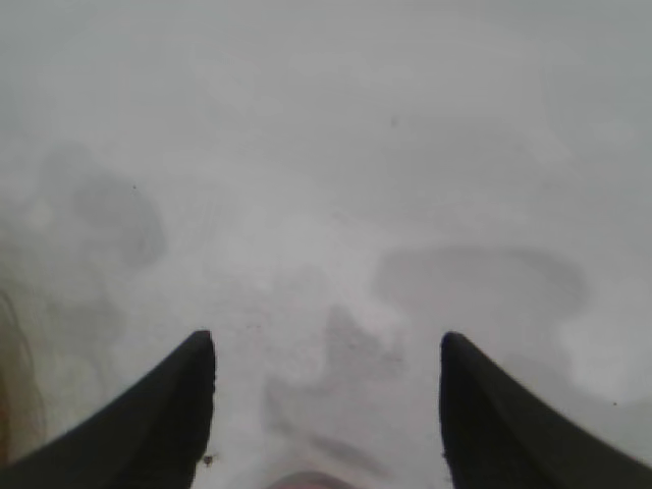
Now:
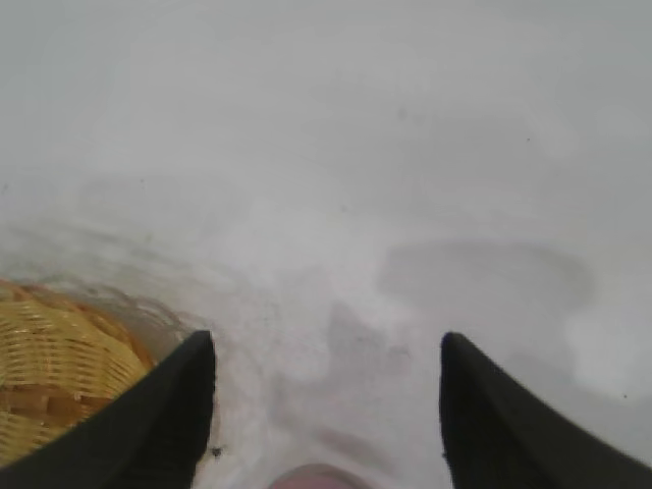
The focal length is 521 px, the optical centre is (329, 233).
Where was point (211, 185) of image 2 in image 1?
[201, 189]
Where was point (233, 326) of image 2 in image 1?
[224, 332]
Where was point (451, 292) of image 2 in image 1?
[445, 295]
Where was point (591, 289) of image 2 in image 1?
[586, 291]
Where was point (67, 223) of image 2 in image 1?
[55, 229]
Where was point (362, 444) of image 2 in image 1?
[356, 451]
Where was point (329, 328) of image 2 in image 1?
[322, 333]
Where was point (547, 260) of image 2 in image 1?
[541, 261]
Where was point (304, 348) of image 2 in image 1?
[296, 354]
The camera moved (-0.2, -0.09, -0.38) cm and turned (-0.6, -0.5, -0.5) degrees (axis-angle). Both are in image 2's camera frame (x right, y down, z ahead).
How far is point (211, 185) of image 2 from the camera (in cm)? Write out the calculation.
Match in image 1: (201, 189)
Lens distortion: small
With the camera's turn undone = (201, 189) rotated by (0.6, 0.5, 0.5) degrees = (206, 183)
Parallax in x = 206 - 211 = -5 px, too small to triangulate
Estimated depth ≈ 30.6 cm
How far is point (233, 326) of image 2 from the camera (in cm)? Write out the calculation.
Match in image 1: (224, 332)
Lens distortion: small
With the camera's turn undone = (224, 332) rotated by (0.6, 0.5, 0.5) degrees = (228, 325)
Parallax in x = 228 - 233 = -5 px, too small to triangulate
Estimated depth ≈ 28.6 cm
